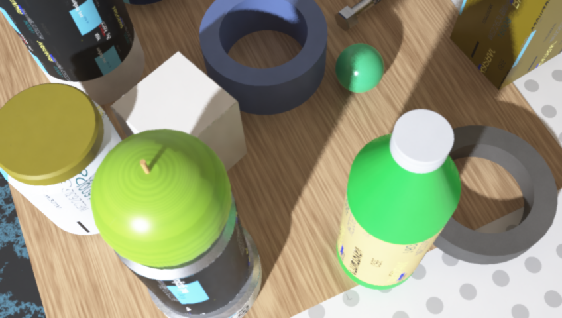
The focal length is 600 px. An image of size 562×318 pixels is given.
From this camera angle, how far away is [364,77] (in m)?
0.51

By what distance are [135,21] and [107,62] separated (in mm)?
99

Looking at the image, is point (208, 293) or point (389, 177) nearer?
point (389, 177)

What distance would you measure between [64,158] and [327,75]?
0.25 m

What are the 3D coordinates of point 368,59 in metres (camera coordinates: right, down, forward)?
(0.073, -0.084, 0.502)

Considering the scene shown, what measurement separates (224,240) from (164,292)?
59mm

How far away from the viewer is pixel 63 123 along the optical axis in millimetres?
403

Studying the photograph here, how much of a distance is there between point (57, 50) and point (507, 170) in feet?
1.24

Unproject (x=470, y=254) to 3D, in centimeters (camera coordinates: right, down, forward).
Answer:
(14.3, 7.3, 45.2)

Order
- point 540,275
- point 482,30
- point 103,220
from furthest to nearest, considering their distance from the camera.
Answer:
1. point 482,30
2. point 540,275
3. point 103,220

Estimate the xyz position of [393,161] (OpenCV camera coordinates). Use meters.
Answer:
(0.060, 0.001, 0.316)

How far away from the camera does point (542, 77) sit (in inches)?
21.25

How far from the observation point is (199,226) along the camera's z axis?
28.3 centimetres

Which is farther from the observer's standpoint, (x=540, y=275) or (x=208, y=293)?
(x=540, y=275)

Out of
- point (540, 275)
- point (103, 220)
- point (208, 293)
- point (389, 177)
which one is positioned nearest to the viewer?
point (103, 220)

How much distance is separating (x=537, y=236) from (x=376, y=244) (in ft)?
0.52

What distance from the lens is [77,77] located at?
497 mm

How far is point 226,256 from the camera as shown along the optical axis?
34.5 centimetres

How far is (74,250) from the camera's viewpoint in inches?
18.95

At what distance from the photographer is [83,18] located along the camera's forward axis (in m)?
0.44

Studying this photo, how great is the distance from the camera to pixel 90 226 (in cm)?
46.6

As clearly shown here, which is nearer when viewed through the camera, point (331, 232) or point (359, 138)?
point (331, 232)

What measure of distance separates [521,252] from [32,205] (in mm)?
396
